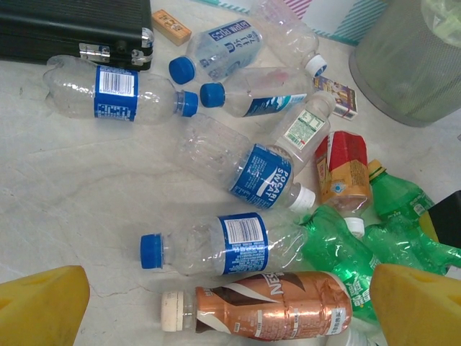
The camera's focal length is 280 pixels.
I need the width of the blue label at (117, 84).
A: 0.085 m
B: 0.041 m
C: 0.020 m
B
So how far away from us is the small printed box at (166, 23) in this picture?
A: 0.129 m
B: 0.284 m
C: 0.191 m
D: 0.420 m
D
